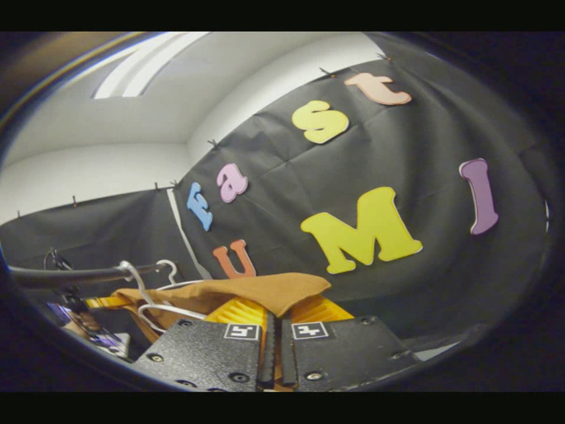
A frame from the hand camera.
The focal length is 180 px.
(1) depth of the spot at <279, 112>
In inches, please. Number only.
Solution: 25.1
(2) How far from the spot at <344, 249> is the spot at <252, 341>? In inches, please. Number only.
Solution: 24.2
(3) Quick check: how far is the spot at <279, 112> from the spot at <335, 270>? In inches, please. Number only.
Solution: 30.3
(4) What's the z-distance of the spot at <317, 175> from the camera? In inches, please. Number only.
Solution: 24.1
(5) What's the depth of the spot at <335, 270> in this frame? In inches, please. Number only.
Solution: 25.4
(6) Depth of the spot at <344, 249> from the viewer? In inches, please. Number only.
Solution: 24.1
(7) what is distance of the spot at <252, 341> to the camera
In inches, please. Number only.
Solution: 2.1
